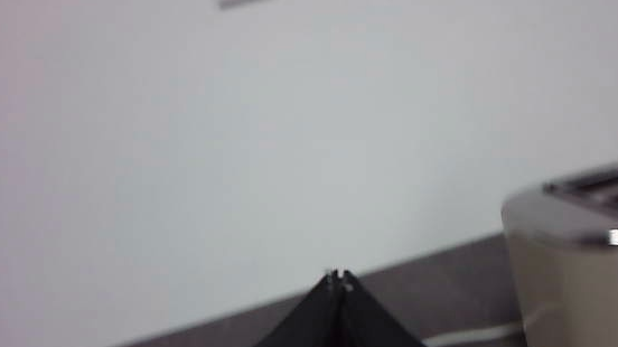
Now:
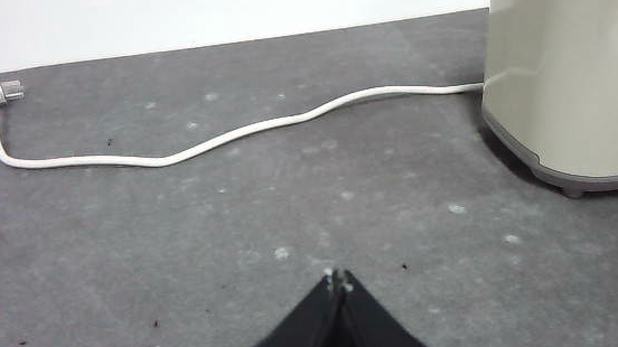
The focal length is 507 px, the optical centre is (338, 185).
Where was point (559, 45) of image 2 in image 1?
[582, 330]
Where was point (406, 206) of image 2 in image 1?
out of view
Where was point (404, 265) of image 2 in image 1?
out of view
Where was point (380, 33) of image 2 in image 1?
[420, 269]
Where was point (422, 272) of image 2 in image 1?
out of view
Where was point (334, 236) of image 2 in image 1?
out of view
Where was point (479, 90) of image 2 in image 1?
[521, 331]
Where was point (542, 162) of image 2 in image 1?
out of view
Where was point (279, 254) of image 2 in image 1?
out of view
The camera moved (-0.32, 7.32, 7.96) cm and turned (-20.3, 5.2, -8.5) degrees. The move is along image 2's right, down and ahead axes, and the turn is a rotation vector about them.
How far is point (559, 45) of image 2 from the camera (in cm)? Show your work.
In image 1: (582, 330)
Lens distortion: small
With the camera's turn undone = (582, 330) rotated by (20.3, -5.2, 8.5) degrees = (509, 173)
Parallax in y = 173 - 45 = 128 px
Pixels from centre = 173 - 185 = -12 px
Depth = (focal length * move down - pixels from centre * move ahead) / parallax = (507 * 7.32 - (-12) * 7.96) / 128 = (3711.24 - (-95.52)) / 128 = 3806.76 / 128 = 29.7 cm
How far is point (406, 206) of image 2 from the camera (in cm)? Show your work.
In image 1: out of view, so can't triangulate
Depth by eye ~ 36.0 cm
